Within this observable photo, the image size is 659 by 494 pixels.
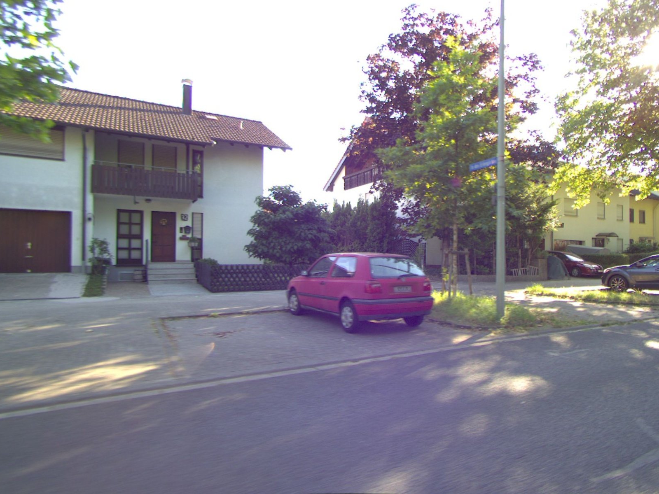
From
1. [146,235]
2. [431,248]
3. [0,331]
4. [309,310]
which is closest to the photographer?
[0,331]

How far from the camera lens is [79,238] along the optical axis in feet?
49.9

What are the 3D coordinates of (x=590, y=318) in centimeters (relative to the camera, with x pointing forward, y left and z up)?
(860, -577, -151)

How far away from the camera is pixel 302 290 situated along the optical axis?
28.9 ft

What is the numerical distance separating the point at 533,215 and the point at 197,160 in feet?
54.9

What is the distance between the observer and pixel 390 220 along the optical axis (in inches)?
911

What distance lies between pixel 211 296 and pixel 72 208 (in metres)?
7.26

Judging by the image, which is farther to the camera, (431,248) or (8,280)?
(431,248)

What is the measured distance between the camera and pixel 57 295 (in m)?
11.8

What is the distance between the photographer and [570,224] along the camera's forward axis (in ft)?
99.3

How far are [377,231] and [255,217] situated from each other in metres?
8.95

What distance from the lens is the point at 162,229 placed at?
1775 cm

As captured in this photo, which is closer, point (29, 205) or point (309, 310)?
point (309, 310)

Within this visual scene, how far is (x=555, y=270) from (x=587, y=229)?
12.4 meters

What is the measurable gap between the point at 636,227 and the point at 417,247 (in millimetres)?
29300

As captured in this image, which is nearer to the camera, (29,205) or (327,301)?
(327,301)

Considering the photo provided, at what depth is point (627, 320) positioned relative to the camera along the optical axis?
336 inches

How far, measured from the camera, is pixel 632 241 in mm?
30913

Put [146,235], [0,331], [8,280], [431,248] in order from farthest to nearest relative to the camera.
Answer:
[431,248]
[146,235]
[8,280]
[0,331]

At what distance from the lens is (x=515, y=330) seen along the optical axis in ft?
24.0

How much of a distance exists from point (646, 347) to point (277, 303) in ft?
25.0

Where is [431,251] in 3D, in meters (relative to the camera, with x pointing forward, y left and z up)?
(23.91, -6.11, -0.25)

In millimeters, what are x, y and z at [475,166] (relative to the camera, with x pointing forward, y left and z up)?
(8606, -3177, 1684)
